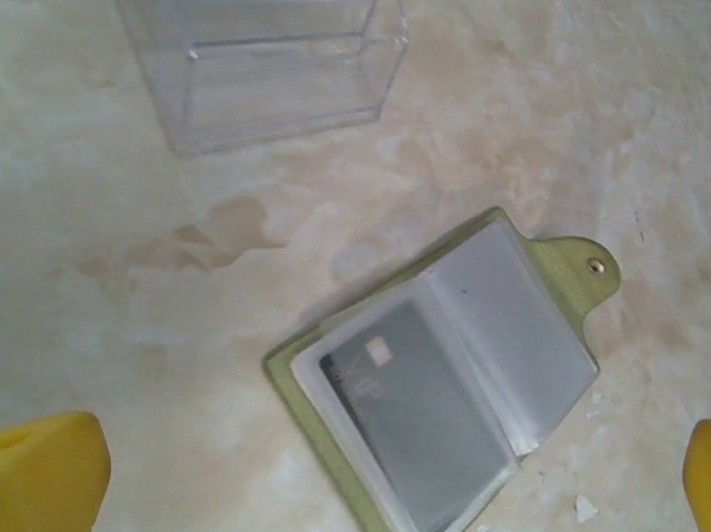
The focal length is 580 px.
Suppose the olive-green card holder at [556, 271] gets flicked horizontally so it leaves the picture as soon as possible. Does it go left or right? right
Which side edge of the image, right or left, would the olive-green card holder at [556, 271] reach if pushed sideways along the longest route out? left
